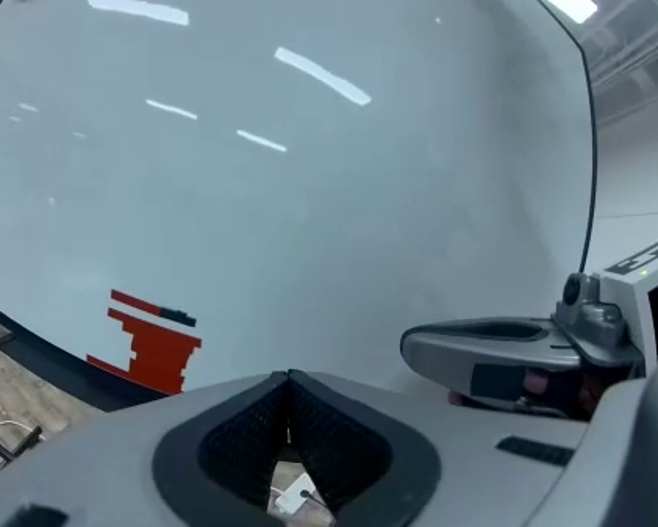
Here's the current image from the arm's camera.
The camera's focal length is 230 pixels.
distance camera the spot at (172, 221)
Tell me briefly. 18.2 centimeters, roughly.
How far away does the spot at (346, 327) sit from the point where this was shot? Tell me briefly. The spot at (346, 327) sits about 24.4 centimeters away.
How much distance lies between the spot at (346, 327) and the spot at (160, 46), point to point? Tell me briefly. About 35.2 centimeters, straight-line.
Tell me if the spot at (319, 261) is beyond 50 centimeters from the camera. no
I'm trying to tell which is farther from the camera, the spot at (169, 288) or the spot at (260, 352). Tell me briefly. The spot at (260, 352) lies farther out.
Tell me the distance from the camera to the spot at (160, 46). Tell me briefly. 14.3 centimeters.
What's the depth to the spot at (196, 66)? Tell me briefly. Depth: 16.0 centimeters.
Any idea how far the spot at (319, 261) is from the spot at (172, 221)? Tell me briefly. ~14.4 centimeters
